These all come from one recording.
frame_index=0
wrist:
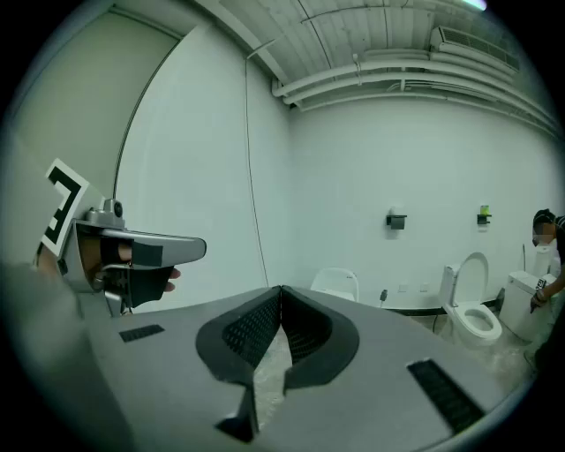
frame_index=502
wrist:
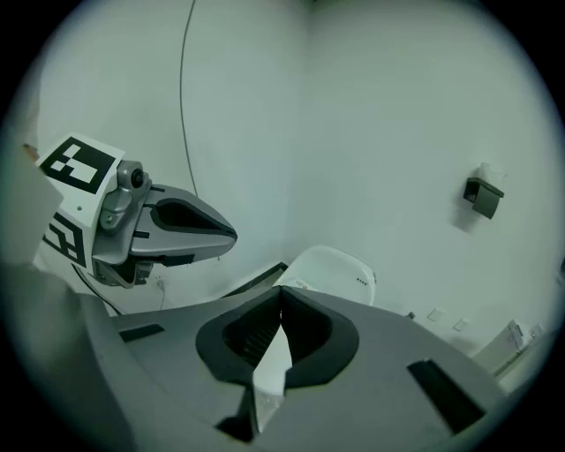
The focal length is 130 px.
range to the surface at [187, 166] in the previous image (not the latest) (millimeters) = 566
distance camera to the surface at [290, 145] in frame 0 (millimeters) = 1588
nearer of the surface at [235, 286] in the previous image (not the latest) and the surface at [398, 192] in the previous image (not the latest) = surface at [235, 286] in the previous image (not the latest)
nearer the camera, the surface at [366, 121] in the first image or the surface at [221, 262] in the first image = surface at [221, 262] in the first image
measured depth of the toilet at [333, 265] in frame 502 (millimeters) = 552
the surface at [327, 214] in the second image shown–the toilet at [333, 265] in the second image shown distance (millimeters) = 377
